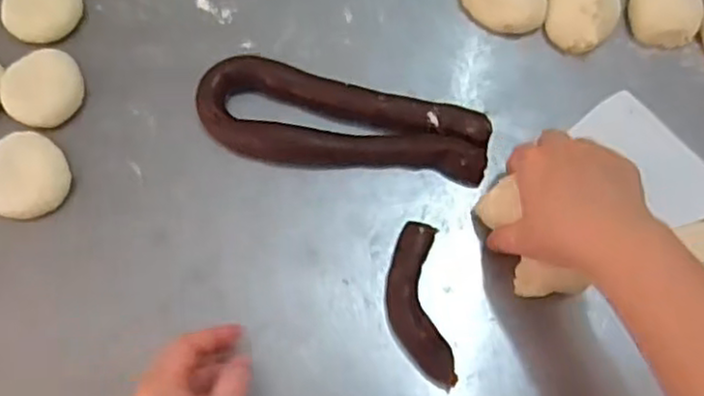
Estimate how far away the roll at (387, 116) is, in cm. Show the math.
Edge pixels: (195, 93), (487, 165)
True span ~ 25.2 cm
Span in the image = sqrt((487 - 195)**2 + (165 - 93)**2) = 301 px
Focal length ~ 700 px
Distance from the camera = focal length * true span / span in the image = 700 * 25.2 / 301 = 58.6 cm
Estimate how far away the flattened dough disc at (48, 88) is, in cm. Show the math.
Edge pixels: (0, 88), (85, 88)
True span ~ 7.3 cm
Span in the image = 85 - 0 = 85 px
Distance from the camera = focal length * true span / span in the image = 700 * 7.3 / 85 = 60.1 cm
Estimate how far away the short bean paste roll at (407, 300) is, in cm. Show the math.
Edge pixels: (409, 222), (433, 384)
True span ~ 12.8 cm
Span in the image = sqrt((433 - 409)**2 + (384 - 222)**2) = 164 px
Distance from the camera = focal length * true span / span in the image = 700 * 12.8 / 164 = 54.6 cm
